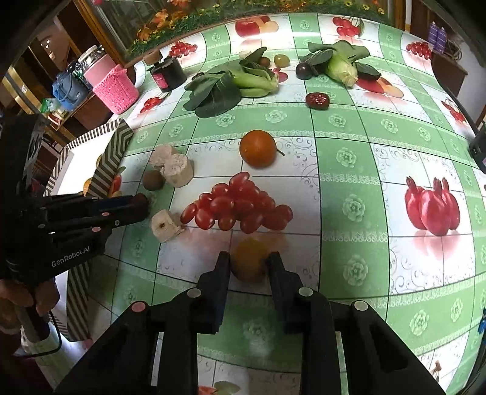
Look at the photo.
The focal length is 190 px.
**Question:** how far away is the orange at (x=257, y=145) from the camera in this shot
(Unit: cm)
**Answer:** approximately 13.9 cm

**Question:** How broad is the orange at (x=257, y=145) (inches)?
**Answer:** approximately 1.2 in

